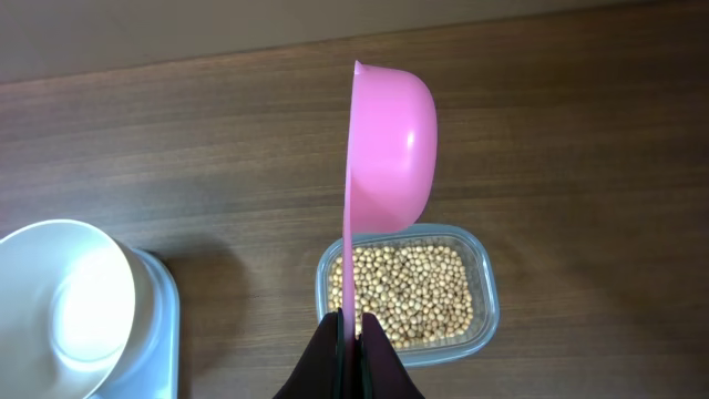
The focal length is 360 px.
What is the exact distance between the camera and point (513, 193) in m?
0.417

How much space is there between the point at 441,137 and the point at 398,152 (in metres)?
0.346

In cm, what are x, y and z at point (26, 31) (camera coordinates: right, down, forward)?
(-39.5, -20.3, 43.4)

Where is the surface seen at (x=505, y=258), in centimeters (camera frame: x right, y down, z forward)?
(17.1, 6.6, 39.5)

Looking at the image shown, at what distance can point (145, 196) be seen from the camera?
0.441 metres

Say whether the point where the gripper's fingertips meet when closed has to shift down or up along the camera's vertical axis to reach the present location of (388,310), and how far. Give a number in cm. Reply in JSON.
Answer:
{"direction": "down", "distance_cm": 7.0}

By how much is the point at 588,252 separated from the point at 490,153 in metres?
0.153

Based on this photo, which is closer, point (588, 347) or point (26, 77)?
point (588, 347)

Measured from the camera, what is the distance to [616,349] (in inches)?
14.23

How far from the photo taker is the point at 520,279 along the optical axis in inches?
15.24

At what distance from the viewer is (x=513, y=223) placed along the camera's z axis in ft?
1.332

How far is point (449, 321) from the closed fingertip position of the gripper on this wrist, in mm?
281

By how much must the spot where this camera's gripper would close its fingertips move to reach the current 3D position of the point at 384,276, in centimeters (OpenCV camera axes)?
(3.3, 4.1, 25.4)

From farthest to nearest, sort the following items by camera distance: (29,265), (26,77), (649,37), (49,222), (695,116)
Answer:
1. (26,77)
2. (649,37)
3. (695,116)
4. (29,265)
5. (49,222)

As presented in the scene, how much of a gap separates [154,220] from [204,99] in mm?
171

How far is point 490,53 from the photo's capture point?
476 mm

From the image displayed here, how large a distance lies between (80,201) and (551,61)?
2.062ft

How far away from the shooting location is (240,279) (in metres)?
0.404

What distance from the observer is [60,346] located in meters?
0.357

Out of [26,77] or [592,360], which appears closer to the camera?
[592,360]

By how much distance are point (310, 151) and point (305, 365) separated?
0.394 m

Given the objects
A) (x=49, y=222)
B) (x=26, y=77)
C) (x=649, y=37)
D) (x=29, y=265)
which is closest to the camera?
(x=49, y=222)

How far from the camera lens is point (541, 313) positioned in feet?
1.233

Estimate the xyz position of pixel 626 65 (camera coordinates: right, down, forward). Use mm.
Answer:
(356, -171, 459)

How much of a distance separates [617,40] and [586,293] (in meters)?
0.340

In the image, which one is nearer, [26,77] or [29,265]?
[29,265]

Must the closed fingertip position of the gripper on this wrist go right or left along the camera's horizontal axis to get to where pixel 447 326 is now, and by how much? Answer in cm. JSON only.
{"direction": "right", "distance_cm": 9.2}
